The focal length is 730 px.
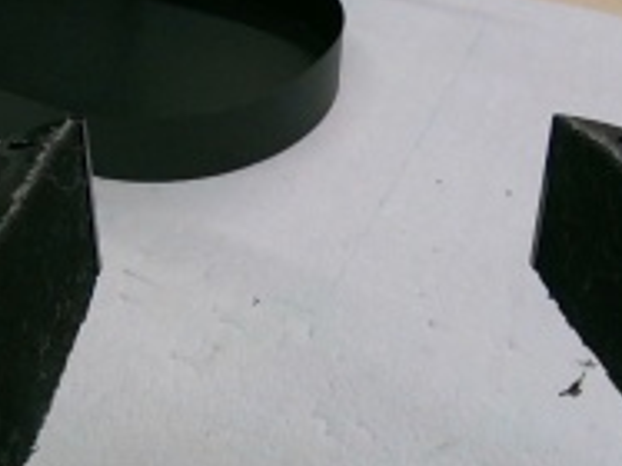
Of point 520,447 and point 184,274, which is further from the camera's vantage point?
point 184,274

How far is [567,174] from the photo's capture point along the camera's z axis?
0.106 metres

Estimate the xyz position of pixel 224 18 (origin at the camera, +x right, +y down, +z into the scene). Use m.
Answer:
(-0.045, -0.111, 0.367)

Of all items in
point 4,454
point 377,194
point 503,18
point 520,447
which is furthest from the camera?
point 503,18

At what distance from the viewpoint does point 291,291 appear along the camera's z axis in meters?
0.237

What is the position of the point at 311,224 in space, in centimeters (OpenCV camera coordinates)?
(-0.1, -0.3, 26.0)

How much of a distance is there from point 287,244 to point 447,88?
0.407 feet

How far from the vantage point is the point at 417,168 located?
0.285 meters

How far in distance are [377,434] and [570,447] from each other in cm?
5.1

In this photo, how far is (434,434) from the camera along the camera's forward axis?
0.660 feet

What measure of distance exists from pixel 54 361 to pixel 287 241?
0.165 m

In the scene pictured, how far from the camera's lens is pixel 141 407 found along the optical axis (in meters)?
0.203

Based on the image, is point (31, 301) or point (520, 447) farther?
point (520, 447)

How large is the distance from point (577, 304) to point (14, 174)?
78 millimetres

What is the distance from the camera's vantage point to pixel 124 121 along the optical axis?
25.4 centimetres

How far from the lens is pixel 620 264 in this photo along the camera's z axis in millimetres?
93

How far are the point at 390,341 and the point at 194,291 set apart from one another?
0.212 ft

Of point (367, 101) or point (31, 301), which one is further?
point (367, 101)

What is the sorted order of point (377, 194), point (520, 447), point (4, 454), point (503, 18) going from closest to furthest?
1. point (4, 454)
2. point (520, 447)
3. point (377, 194)
4. point (503, 18)

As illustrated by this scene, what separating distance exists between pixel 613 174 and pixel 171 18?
0.311 m

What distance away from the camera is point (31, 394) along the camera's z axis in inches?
3.26

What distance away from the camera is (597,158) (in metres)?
0.098

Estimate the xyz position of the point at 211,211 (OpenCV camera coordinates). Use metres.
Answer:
(-0.037, -0.008, 0.263)
